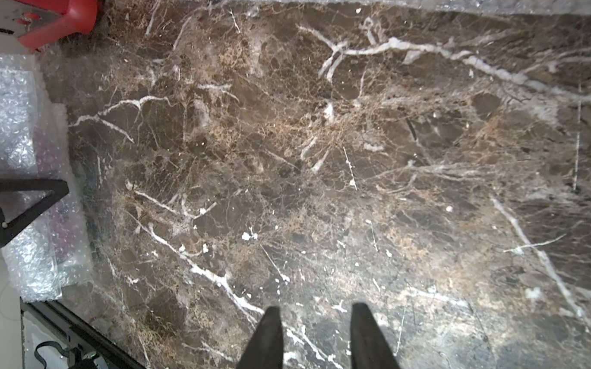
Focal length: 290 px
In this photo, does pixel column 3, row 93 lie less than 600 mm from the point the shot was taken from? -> Yes.
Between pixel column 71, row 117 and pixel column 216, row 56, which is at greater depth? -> pixel column 71, row 117
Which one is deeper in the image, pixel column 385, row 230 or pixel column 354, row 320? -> pixel column 385, row 230
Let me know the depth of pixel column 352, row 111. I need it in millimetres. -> 228
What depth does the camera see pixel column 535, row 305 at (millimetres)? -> 184
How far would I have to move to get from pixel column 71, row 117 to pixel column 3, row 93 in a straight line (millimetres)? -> 148
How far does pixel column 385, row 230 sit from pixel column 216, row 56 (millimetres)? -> 230
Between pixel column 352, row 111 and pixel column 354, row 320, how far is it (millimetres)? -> 168
